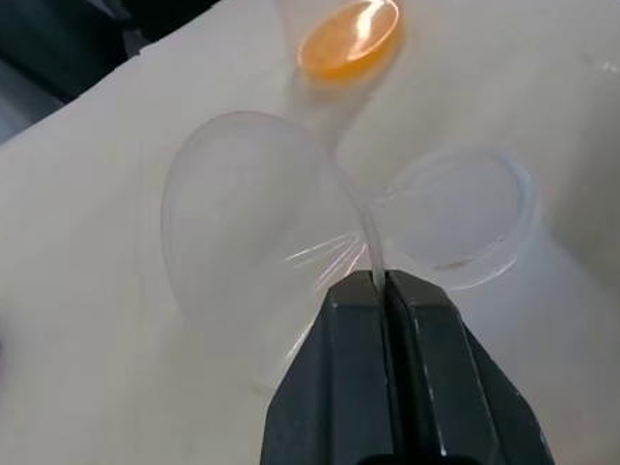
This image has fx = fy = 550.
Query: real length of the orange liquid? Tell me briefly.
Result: End to end, the orange liquid spans about 9.4 cm.
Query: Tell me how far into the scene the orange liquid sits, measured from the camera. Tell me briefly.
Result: The camera sees the orange liquid at a depth of 45.8 cm.
